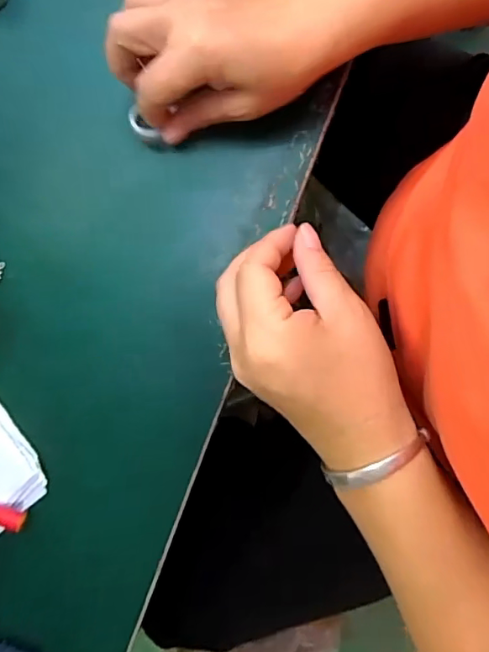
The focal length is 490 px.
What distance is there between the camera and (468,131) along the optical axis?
230mm

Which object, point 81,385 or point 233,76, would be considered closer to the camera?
point 233,76

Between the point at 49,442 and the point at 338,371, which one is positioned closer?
the point at 338,371

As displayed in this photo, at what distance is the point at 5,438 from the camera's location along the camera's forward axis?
30.8cm

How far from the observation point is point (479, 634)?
0.231m

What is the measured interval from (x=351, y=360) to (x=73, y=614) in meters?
0.216

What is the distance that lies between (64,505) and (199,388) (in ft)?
0.319

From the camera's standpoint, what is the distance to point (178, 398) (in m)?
0.309

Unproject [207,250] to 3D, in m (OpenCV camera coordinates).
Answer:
(-0.023, -0.051, 0.314)

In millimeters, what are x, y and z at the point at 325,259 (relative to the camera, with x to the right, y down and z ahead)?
(42, -36, 251)

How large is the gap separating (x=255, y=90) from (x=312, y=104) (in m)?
0.064

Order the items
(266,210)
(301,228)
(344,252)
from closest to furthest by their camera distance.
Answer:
(301,228), (266,210), (344,252)

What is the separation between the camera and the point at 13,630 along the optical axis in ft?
1.038

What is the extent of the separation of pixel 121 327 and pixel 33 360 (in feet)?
0.171

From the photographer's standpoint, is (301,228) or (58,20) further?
(58,20)

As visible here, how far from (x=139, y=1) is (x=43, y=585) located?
32.4cm

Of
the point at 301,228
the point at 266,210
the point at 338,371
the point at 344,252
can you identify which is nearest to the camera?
the point at 338,371

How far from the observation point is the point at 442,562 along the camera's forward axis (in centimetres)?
23.1

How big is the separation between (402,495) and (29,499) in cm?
20.2

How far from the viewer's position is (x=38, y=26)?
30.9 cm

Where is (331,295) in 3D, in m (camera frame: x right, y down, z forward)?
(0.042, -0.017, 0.237)

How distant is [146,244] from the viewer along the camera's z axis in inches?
12.49

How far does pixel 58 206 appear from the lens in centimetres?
31.3
